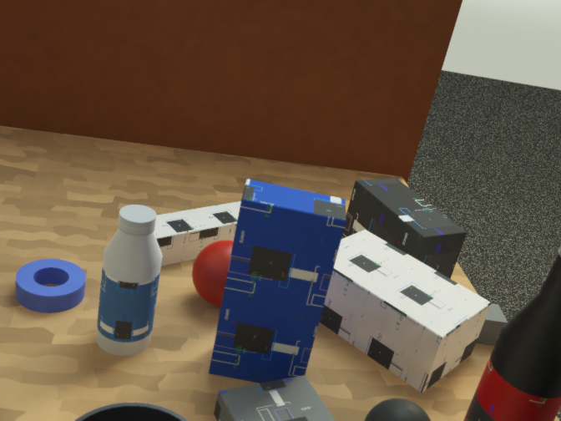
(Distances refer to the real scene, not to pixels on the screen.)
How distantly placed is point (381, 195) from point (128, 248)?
1.176 ft

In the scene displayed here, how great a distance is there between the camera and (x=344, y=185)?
104.1cm

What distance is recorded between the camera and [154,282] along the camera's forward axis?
1.981ft

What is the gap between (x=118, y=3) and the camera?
3.059 feet

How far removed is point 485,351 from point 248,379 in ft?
0.879

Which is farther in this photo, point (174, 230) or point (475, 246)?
point (475, 246)

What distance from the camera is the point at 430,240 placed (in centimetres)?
77.1

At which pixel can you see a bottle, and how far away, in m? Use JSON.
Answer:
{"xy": [129, 283], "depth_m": 0.588}

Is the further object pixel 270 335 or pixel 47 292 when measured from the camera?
pixel 47 292

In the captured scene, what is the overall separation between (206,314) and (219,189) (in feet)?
0.928

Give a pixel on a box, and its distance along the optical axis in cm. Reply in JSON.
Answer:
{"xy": [276, 281], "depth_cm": 57.5}

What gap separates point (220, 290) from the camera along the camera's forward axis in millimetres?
678

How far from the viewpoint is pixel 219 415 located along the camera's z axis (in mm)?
569

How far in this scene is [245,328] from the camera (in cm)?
59.8

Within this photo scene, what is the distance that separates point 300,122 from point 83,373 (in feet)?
1.836

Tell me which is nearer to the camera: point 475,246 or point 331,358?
point 331,358

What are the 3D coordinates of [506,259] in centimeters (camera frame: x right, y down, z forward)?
(88.3, 19.1, 272.1)

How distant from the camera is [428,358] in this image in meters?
0.638

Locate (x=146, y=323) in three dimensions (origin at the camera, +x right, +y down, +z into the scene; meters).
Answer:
(-0.117, 0.099, 0.619)
